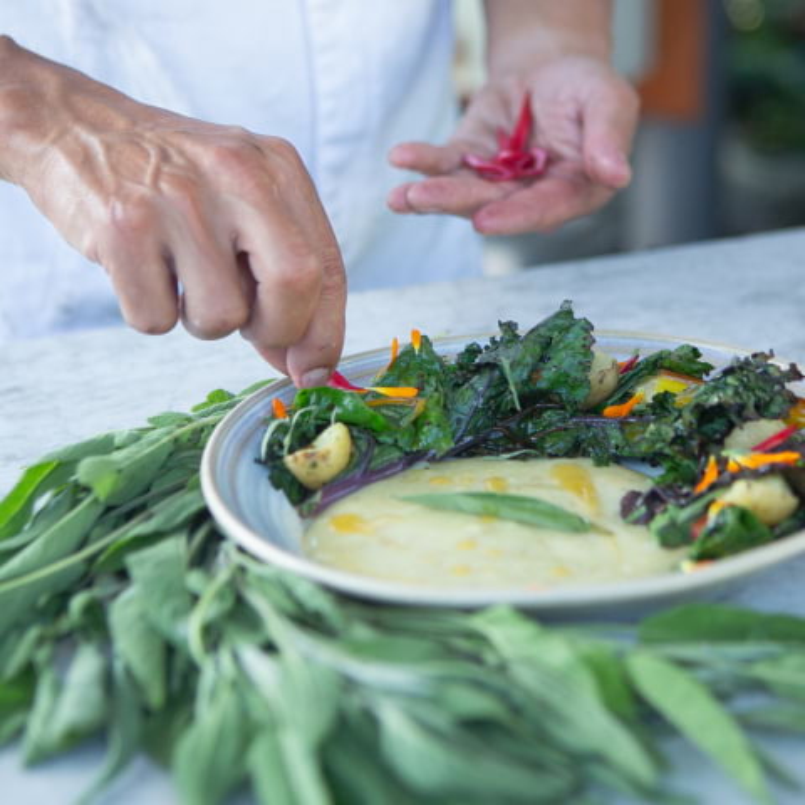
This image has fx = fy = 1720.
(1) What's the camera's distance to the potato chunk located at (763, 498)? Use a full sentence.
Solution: From the viewpoint of this photo, the potato chunk located at (763, 498) is 0.694 meters away.
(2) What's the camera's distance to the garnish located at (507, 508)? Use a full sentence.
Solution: From the viewpoint of this photo, the garnish located at (507, 508) is 0.710 meters away.
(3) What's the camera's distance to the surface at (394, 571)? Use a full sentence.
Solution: From the viewpoint of this photo, the surface at (394, 571) is 0.674 meters away.
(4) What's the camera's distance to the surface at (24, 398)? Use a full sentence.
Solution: From the viewpoint of this photo, the surface at (24, 398) is 0.991 meters away.
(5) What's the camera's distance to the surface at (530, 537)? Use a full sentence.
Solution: From the viewpoint of this photo, the surface at (530, 537) is 0.699 meters away.
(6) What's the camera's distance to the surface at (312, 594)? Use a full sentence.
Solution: From the viewpoint of this photo, the surface at (312, 594) is 0.644 meters away.
